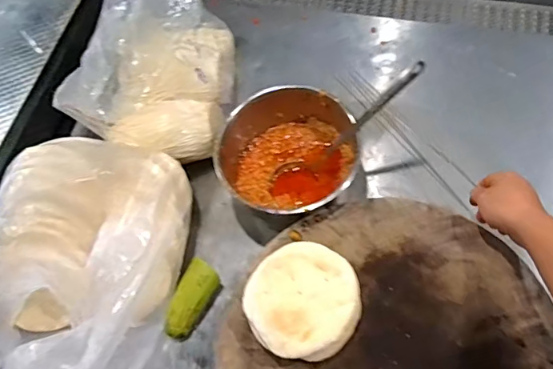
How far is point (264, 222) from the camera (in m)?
0.635
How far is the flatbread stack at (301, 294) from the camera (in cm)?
56.6
